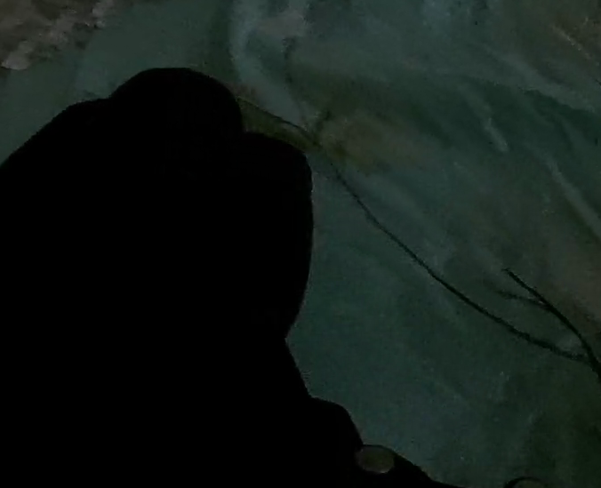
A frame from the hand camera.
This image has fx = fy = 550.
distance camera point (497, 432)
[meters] 0.163m.
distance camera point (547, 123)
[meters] 0.201m.
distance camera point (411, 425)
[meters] 0.176m.
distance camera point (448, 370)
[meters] 0.181m.
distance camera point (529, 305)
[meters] 0.178m.
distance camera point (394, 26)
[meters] 0.284m.
